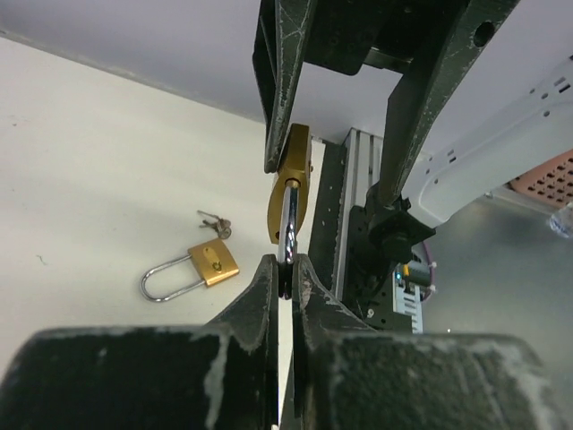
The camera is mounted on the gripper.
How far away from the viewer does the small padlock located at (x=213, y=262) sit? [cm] 43.5 cm
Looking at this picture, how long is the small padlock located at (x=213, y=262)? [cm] 11.3 cm
